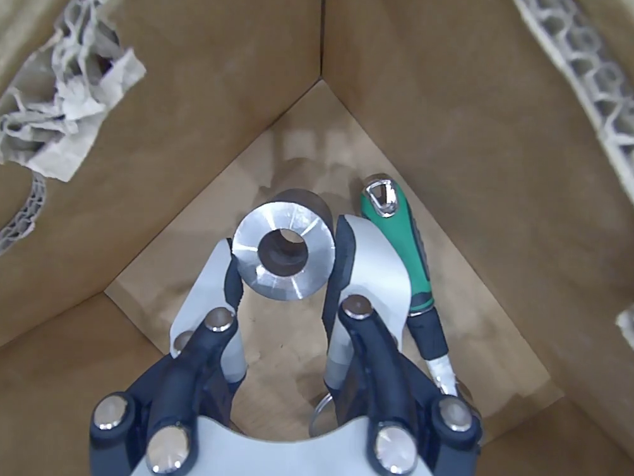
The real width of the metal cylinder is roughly four centimetres.
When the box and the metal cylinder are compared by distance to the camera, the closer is the box.
